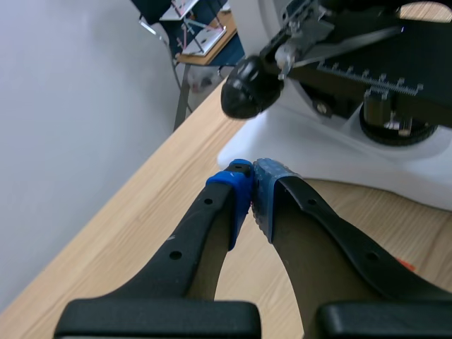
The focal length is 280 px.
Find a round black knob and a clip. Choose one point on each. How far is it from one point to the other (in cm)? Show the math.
Round black knob: pixel (251, 87), depth ≈ 26.4 cm
Clip: pixel (357, 42), depth ≈ 17.2 cm
Difference in the image plane ≈ 5.9 cm
Depth difference = 26.4 - 17.2 = 9.2 cm
Straight-line distance = √(difference in the image plane² + depth difference²) = √(5.9² + 9.2²) = 10.9 cm
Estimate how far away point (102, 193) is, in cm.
121.5
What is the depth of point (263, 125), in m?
0.34
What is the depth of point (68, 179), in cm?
110.3
